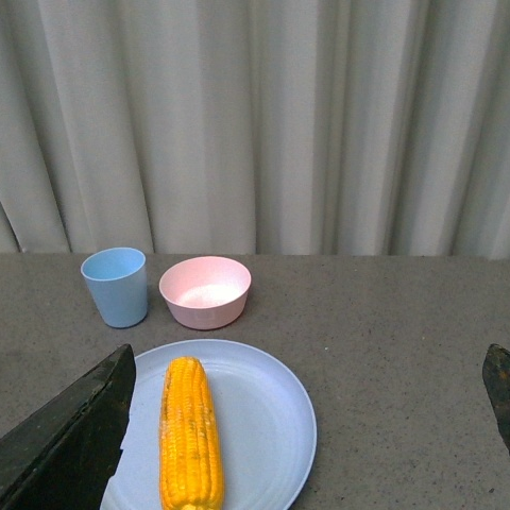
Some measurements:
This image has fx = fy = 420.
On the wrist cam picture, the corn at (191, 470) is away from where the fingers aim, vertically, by 229 mm down.
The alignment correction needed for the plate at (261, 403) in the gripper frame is 13 mm left and 271 mm down.
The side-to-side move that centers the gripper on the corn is 65 mm left.
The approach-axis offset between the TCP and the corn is 121 mm.
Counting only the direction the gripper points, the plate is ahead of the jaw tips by 223 mm.
